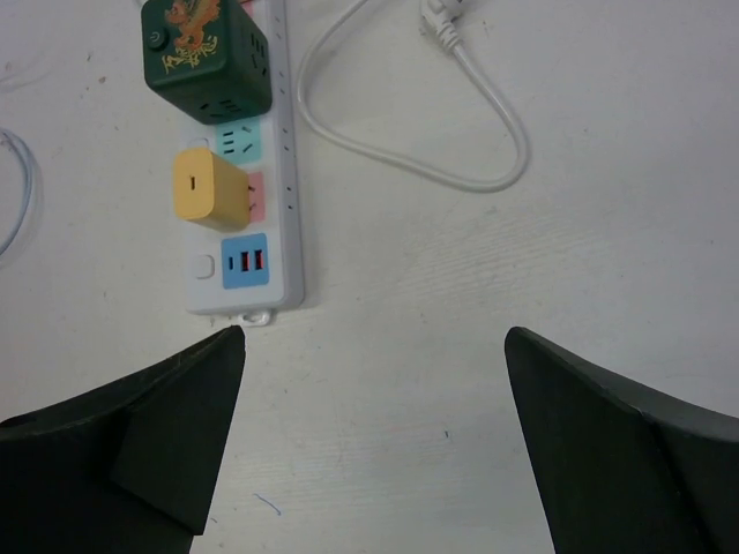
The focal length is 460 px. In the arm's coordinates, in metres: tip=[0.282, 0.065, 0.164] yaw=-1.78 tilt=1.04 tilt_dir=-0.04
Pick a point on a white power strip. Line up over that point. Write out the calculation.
White power strip: at (260, 143)
Where the gripper would land: (439, 343)
Offset right in the picture ≈ -0.111 m
Offset up in the picture ≈ 0.132 m
Picture right, in the arm's axes = (cos(yaw), sin(yaw)) = (cos(-1.78), sin(-1.78)) = (-0.208, -0.978)
Picture up, in the arm's axes = (-sin(yaw), cos(yaw)) = (0.978, -0.208)
Move = offset right × picture right + offset up × picture up = -0.111 × (-0.208, -0.978) + 0.132 × (0.978, -0.208) = (0.152, 0.081) m
Goal = tip + move = (0.282, 0.065) + (0.152, 0.081) = (0.434, 0.146) m
Distance to move = √(0.152² + 0.081²) = 0.172 m
Lined up before moving (within 0.02 m)? 0.172 ≥ 0.02, so no
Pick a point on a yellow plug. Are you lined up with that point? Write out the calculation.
Yellow plug: at (211, 187)
Where the gripper would land: (439, 343)
Offset right in the picture ≈ -0.118 m
Offset up in the picture ≈ 0.088 m
Picture right, in the arm's axes = (cos(yaw), sin(yaw)) = (cos(-1.78), sin(-1.78)) = (-0.208, -0.978)
Picture up, in the arm's axes = (-sin(yaw), cos(yaw)) = (0.978, -0.208)
Move = offset right × picture right + offset up × picture up = -0.118 × (-0.208, -0.978) + 0.088 × (0.978, -0.208) = (0.111, 0.097) m
Goal = tip + move = (0.282, 0.065) + (0.111, 0.097) = (0.393, 0.162) m
Distance to move = √(0.111² + 0.097²) = 0.147 m
Lined up (within 0.02 m)? 0.147 ≥ 0.02, so no
